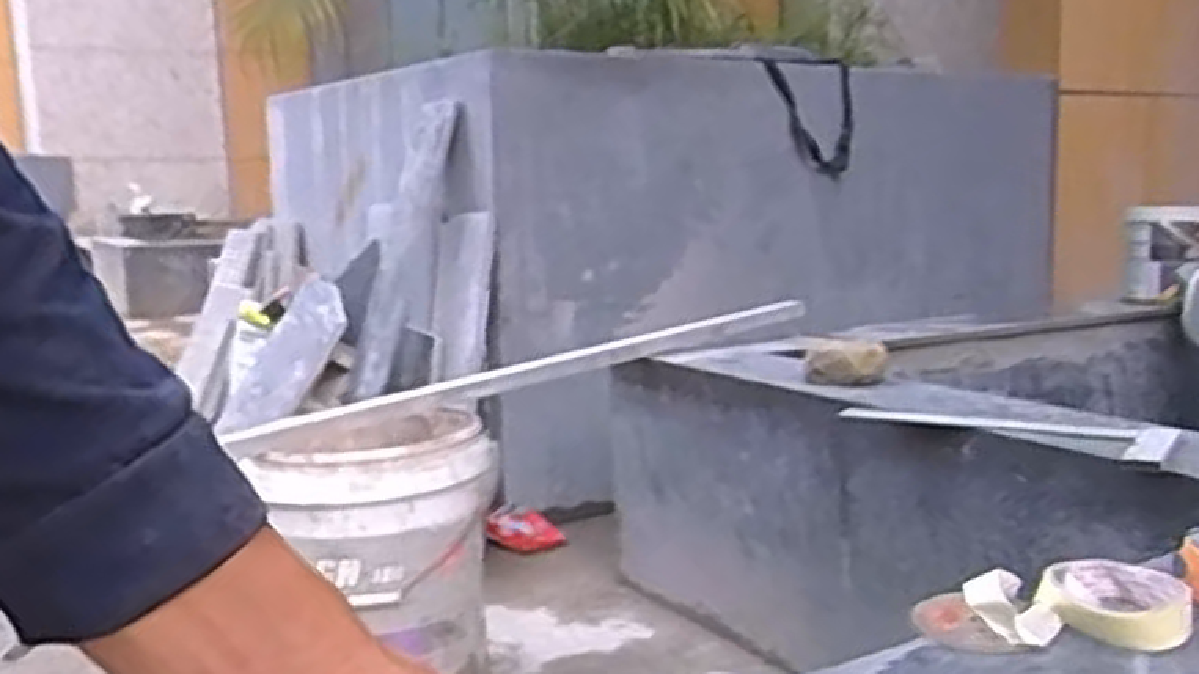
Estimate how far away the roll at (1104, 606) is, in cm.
72.9
